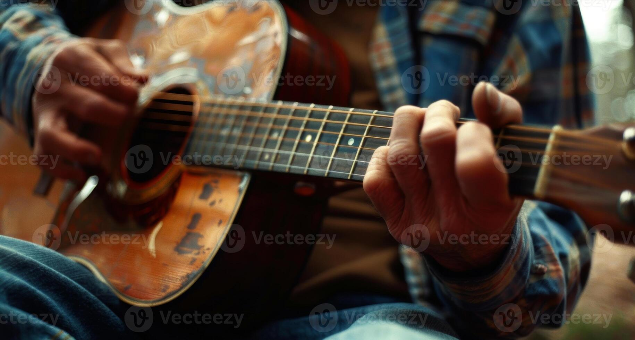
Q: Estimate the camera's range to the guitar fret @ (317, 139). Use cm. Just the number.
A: 35.7
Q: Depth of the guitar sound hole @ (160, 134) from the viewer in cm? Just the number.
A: 50.1
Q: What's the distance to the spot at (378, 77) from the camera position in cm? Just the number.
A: 54.4
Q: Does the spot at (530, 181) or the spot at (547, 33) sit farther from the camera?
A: spot at (547, 33)
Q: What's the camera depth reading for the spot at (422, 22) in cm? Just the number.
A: 52.2
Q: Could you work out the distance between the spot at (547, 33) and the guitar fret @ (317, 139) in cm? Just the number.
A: 27.4
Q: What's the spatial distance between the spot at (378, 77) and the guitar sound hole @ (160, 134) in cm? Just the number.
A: 23.3
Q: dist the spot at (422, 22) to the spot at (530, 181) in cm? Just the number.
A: 30.7
